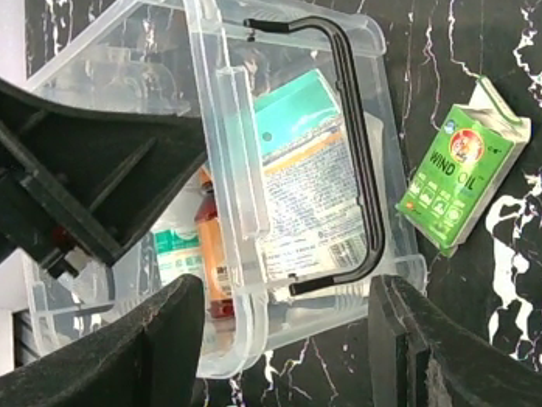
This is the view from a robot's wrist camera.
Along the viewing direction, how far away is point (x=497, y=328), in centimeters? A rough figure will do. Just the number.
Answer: 28
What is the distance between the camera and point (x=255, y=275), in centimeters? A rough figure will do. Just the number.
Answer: 22
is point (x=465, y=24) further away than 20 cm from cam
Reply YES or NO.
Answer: YES
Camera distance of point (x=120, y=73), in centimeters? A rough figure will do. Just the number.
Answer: 34
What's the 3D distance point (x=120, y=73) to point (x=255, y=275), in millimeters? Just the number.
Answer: 173
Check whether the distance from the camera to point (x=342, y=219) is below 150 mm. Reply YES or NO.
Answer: NO
